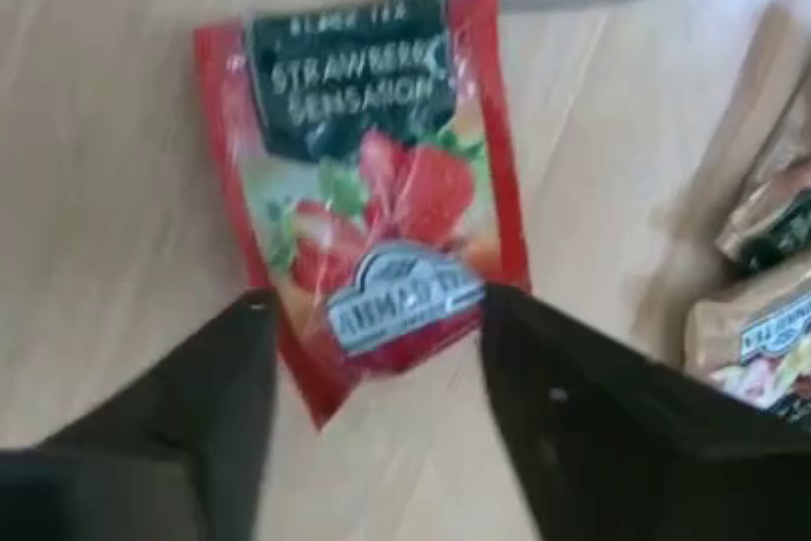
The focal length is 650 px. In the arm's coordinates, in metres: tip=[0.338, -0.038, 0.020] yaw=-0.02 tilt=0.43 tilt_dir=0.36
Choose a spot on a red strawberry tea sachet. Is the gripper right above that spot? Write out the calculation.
Red strawberry tea sachet: at (359, 193)
Going straight down, the gripper lands at: (373, 301)
Offset right in the image ≈ -0.004 m
Offset up in the image ≈ 0.020 m
Image right, in the arm's axes = (cos(yaw), sin(yaw)) = (cos(-0.02), sin(-0.02)) = (1.000, -0.020)
Image up, in the arm's axes = (-sin(yaw), cos(yaw)) = (0.020, 1.000)
Move = offset right × image right + offset up × image up = -0.004 × (1.000, -0.020) + 0.020 × (0.020, 1.000) = (-0.004, 0.020) m
New position = tip + move = (0.338, -0.038) + (-0.004, 0.020) = (0.334, -0.018) m
Length of the move = √((-0.004)² + 0.020²) = 0.02040 m
Lined up (within 0.02 m)? 0.02040 ≥ 0.02, so no
